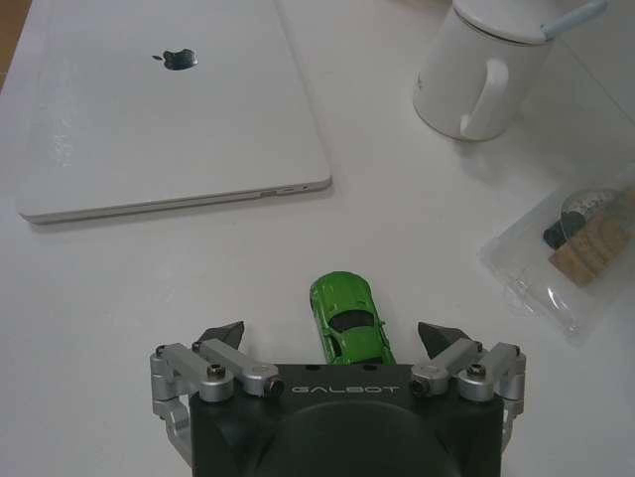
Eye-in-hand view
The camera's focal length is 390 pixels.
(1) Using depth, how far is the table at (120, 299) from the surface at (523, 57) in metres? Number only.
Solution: 0.322
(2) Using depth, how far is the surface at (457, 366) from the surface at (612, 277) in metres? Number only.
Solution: 0.214
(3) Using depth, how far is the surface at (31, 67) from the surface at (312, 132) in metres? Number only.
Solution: 0.253
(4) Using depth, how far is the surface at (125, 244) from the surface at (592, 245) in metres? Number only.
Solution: 0.329
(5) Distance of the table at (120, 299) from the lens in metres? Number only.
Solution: 0.238
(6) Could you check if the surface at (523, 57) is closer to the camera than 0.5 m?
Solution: Yes
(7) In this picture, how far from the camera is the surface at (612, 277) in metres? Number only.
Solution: 0.277
